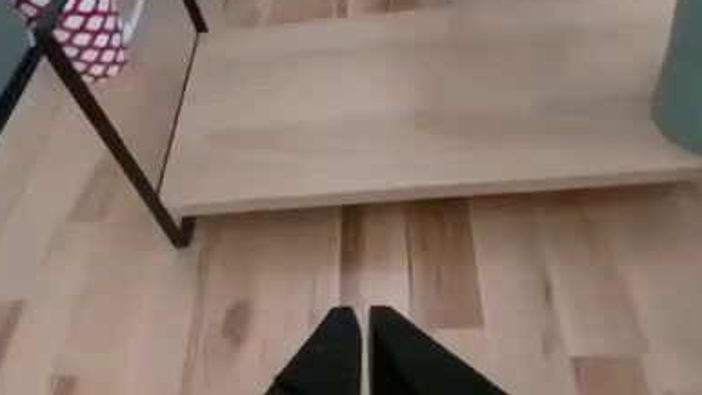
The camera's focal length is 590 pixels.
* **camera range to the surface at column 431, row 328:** 35.8 cm
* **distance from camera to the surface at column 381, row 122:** 41.5 cm
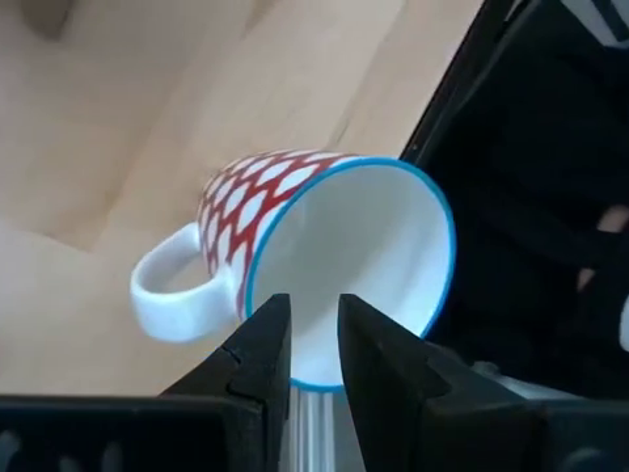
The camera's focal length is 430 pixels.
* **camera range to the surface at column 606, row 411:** 3.7 cm
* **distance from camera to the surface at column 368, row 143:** 26.0 cm
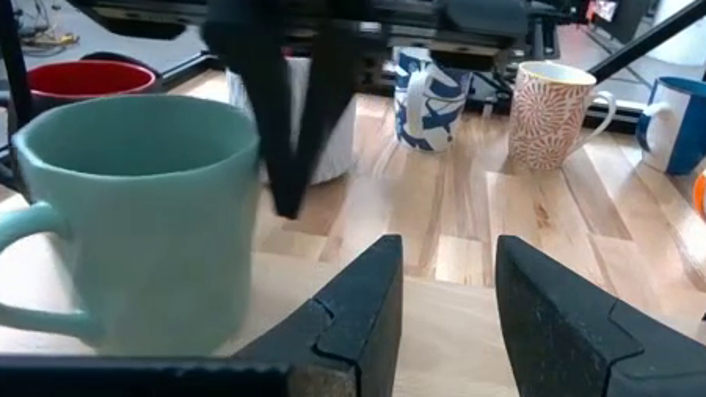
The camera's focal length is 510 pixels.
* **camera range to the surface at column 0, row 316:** 17.4 cm
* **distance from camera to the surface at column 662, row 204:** 50.5 cm
